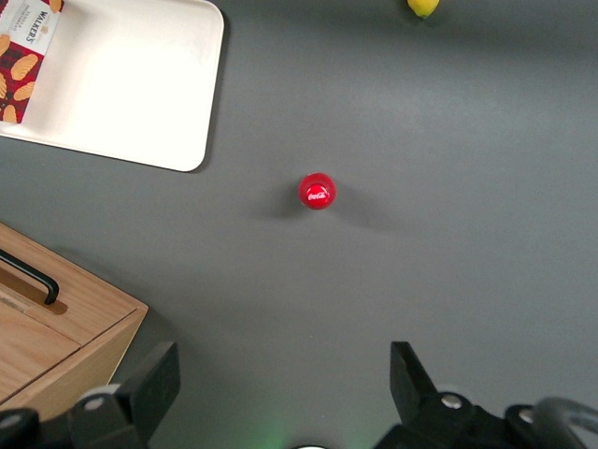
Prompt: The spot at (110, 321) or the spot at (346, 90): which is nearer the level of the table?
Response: the spot at (346, 90)

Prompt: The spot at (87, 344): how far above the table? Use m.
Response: 0.145 meters

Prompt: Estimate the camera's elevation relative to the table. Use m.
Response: 0.600 meters

